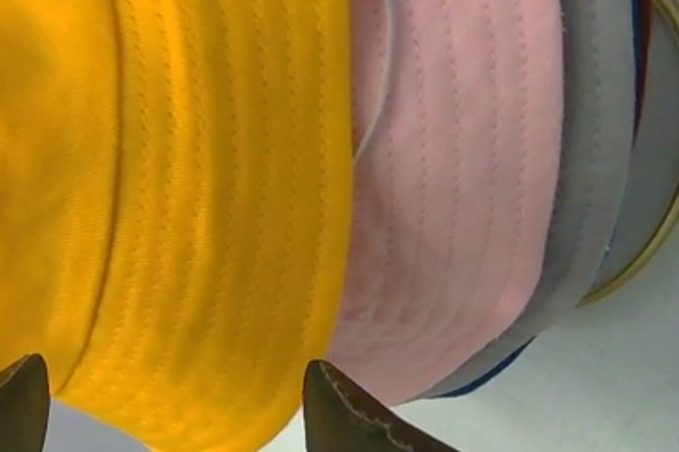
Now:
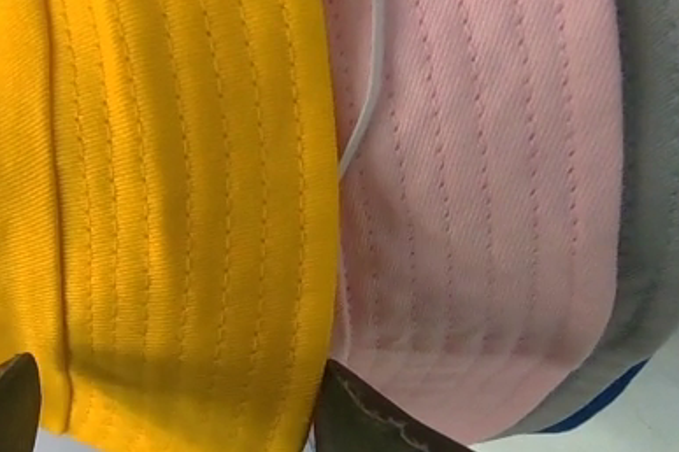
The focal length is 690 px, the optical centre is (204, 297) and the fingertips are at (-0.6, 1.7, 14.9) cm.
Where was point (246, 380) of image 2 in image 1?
[266, 340]
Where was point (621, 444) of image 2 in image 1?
[487, 411]
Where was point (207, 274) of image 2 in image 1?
[243, 249]
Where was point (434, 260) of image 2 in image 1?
[406, 246]
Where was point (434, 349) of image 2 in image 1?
[389, 320]
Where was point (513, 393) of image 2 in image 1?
[437, 360]
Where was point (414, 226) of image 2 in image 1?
[395, 219]
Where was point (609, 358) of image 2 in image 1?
[518, 330]
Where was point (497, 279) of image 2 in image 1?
[452, 264]
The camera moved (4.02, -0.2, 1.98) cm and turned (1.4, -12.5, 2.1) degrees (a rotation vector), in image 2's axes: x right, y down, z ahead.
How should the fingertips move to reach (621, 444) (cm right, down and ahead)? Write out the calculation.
Same point in image 1: (487, 411)
Lens distortion: small
Corrected for the turn = (487, 411) rotated by (-1.4, 12.5, -2.1) degrees = (691, 429)
Shift in x = 691 − 621 = 70 px
Pixels from centre = 691 − 204 = 487 px
Depth = (focal length × move right − pixels from centre × move ahead) / shift = (690 × 4.02 − 487 × 1.98) / 70 = (2773.8 − 964.26) / 70 = 1809.54 / 70 = 25.9 cm
Right of the camera ≈ 15.9 cm
Down from the camera ≈ 5.6 cm
Offset = (right, down, depth) − fingertips = (15.9, 5.6, 25.9) − (-0.6, 1.7, 14.9) = (16.5, 3.9, 11.0) cm
Between the fingers? no
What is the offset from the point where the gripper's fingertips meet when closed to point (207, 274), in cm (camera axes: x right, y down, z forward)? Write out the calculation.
Same point in image 1: (243, 249)
Lens distortion: small
Corrected for the turn = (243, 249) rotated by (-1.4, 12.5, -2.1) degrees = (397, 260)
Shift in x = 397 − 207 = 190 px
Pixels from centre = 397 − 204 = 193 px
Depth = (focal length × move right − pixels from centre × move ahead) / shift = (690 × 4.02 − 193 × 1.98) / 190 = (2773.8 − 382.14) / 190 = 2391.66 / 190 = 12.6 cm
Right of the camera = (x − centre x) × depth / focal length = (207 − 204) × 12.6 / 690 = 0.1 cm
Down from the camera = (y − centre y) × depth / focal length = (274 − 297) × 12.6 / 690 = -0.4 cm
Offset = (right, down, depth) − fingertips = (0.1, -0.4, 12.6) − (-0.6, 1.7, 14.9) = (0.7, -2.1, -2.3) cm
Between the fingers? no
